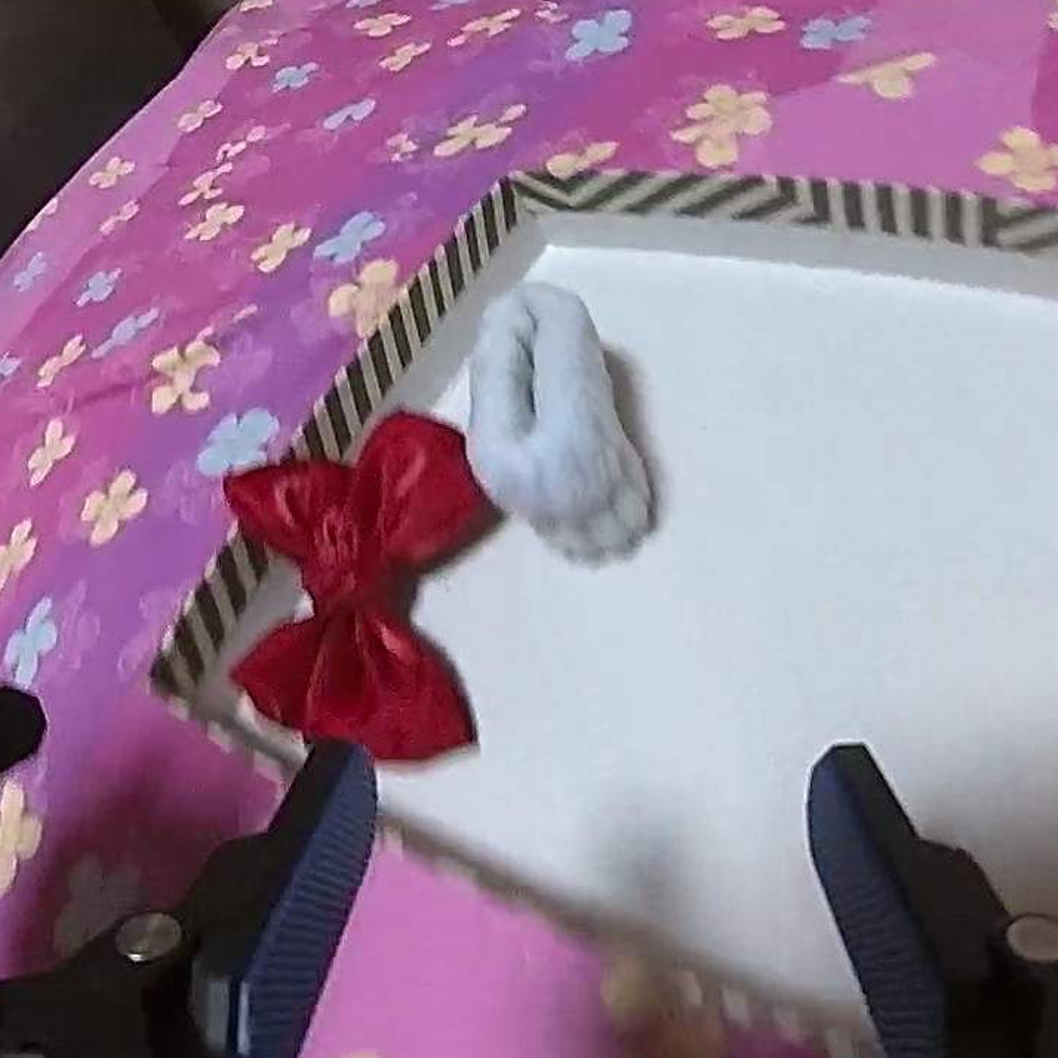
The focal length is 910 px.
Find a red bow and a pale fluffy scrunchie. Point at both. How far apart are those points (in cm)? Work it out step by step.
Red bow: pixel (347, 671), depth ≈ 23.9 cm
Pale fluffy scrunchie: pixel (553, 457), depth ≈ 22.8 cm
Difference across the image ≈ 8.0 cm
Depth difference = 23.9 - 22.8 = 1.1 cm
Straight-line distance = √(difference across the image² + depth difference²) = √(8.0² + 1.1²) = 8.1 cm
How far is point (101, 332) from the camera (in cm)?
47.5
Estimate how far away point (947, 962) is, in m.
0.073
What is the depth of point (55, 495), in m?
0.389
